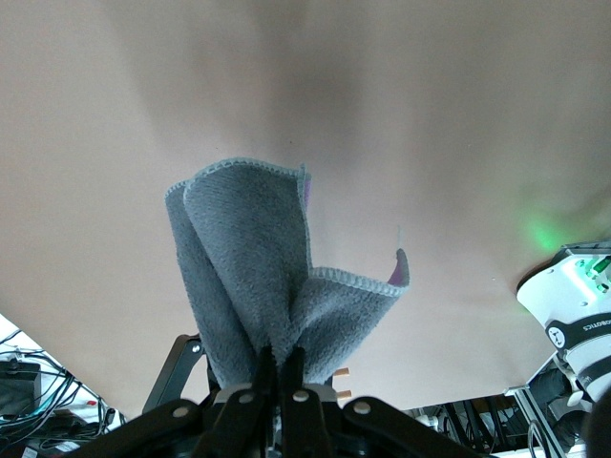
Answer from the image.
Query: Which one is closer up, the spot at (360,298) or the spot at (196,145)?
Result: The spot at (360,298)
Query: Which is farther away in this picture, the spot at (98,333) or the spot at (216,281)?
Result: The spot at (98,333)
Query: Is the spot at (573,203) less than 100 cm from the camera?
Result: Yes
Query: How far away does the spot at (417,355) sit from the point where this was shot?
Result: 91.6 cm
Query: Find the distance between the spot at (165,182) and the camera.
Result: 46.2 cm
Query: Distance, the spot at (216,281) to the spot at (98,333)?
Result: 58.2 cm
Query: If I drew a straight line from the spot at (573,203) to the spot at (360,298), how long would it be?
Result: 56.1 cm
